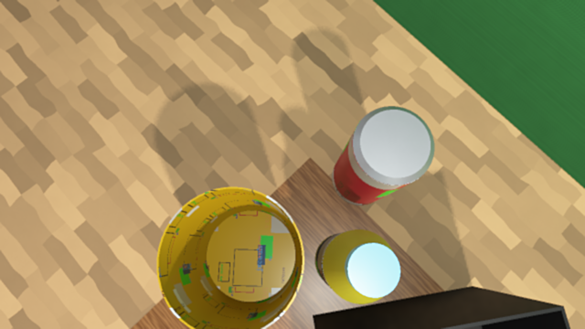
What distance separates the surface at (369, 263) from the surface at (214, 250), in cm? 18.1 centimeters
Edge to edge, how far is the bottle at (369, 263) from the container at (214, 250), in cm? 1.5 centimeters
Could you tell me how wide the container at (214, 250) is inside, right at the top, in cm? 8.8 centimeters
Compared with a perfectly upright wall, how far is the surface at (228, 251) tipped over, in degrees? 90°
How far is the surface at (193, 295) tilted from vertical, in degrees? 1°
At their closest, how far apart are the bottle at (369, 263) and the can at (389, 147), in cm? 2.8 centimeters
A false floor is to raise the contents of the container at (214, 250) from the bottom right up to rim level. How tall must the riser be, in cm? 12.5 centimeters
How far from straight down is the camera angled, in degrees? 12°
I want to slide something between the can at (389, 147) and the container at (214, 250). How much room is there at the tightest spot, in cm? 5.4 centimeters
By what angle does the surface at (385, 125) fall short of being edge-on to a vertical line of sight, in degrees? 90°
